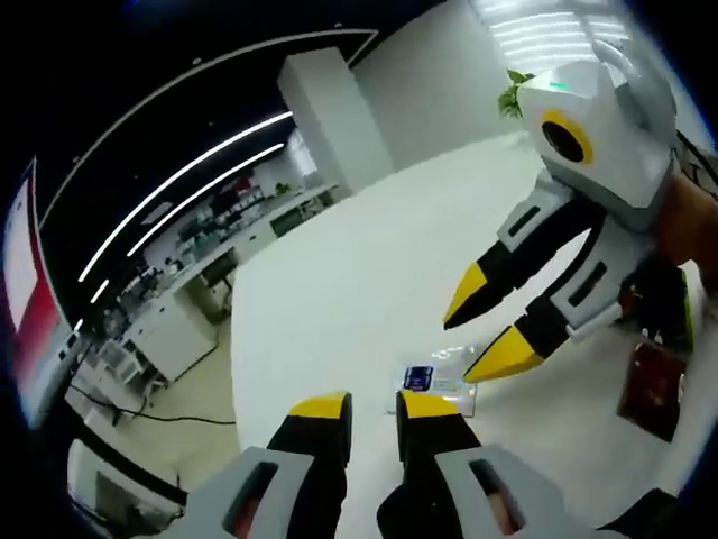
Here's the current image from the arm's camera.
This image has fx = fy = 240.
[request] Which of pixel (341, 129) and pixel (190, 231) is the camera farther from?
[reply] pixel (190, 231)
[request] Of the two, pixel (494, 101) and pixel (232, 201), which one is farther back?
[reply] pixel (232, 201)
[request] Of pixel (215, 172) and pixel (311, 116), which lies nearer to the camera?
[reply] pixel (311, 116)
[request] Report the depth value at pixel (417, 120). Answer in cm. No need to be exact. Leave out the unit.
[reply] 252
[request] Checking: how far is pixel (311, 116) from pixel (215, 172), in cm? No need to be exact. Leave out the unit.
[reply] 311
